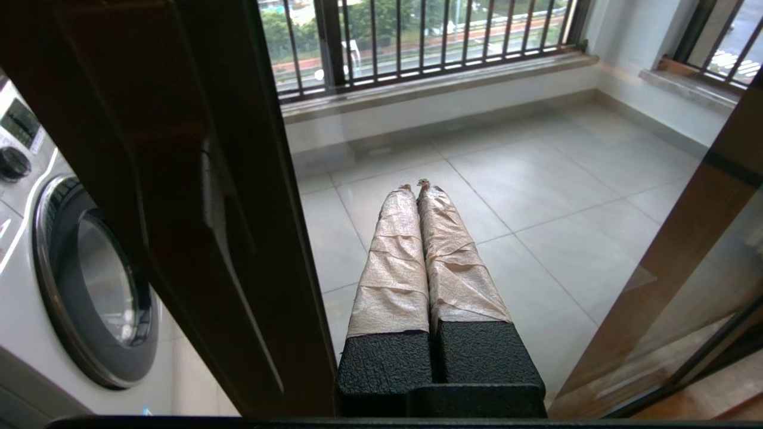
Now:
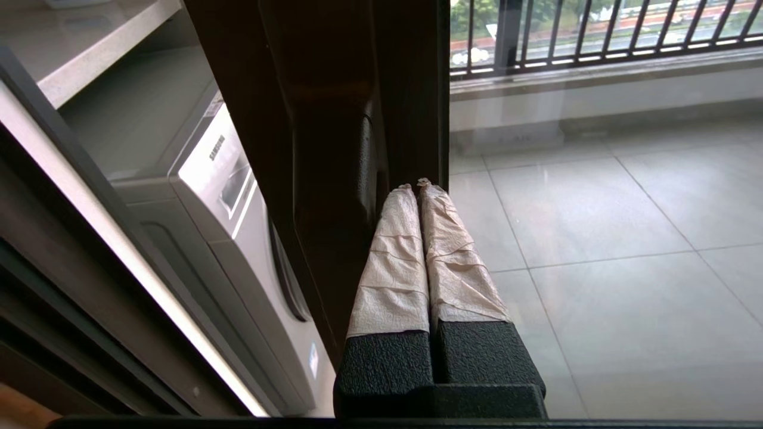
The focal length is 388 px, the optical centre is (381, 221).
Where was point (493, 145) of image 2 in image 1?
[337, 161]
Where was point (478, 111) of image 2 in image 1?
[317, 130]
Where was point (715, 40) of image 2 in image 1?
[505, 55]
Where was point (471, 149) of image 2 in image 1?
[316, 167]
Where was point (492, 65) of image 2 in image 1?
[323, 86]
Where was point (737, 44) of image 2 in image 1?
[521, 57]
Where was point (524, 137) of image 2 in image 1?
[365, 151]
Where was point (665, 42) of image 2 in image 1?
[468, 57]
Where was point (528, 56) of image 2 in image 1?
[355, 75]
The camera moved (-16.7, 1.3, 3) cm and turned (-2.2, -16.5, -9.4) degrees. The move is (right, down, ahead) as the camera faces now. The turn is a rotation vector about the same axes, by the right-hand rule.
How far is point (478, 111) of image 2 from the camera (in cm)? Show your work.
In image 1: (317, 130)
Lens distortion: small
Without the rotation = (317, 130) rotated by (2.2, 16.5, 9.4) degrees = (446, 114)
Disparity in x = 446 - 478 = -32 px
Pixels from centre = 446 - 381 = 65 px
Depth = (focal length * move right - pixels from centre * move ahead) / disparity = (388 * (-16.7) - 65 * 3) / (-32) = (-6479.6 - 195) / (-32) = -6674.6 / (-32) = 208.6 cm
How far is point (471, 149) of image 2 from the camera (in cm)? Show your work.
In image 1: (316, 167)
Lens distortion: small
Without the rotation = (316, 167) rotated by (2.2, 16.5, 9.4) degrees = (439, 151)
Disparity in x = 439 - 471 = -32 px
Pixels from centre = 439 - 381 = 58 px
Depth = (focal length * move right - pixels from centre * move ahead) / disparity = (388 * (-16.7) - 58 * 3) / (-32) = (-6479.6 - 174) / (-32) = -6653.6 / (-32) = 207.9 cm
